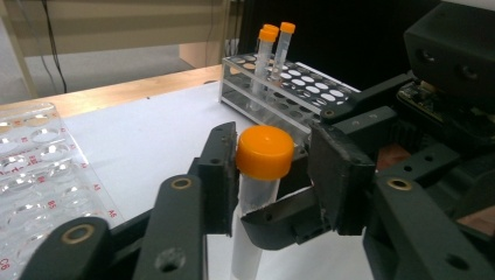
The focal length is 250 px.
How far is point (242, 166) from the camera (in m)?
0.091
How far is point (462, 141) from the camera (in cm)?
10.8
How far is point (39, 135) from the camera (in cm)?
19.1
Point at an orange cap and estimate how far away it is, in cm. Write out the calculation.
Position in the image: (265, 148)
Opposite edges: (238, 148), (291, 157)
Span in the image = sqrt((291 - 238)**2 + (157 - 148)**2) = 54 px
Actual span ~ 1.9 cm
Distance from the camera = focal length * actual span / span in the image = 250 * 1.9 / 54 = 8.8 cm
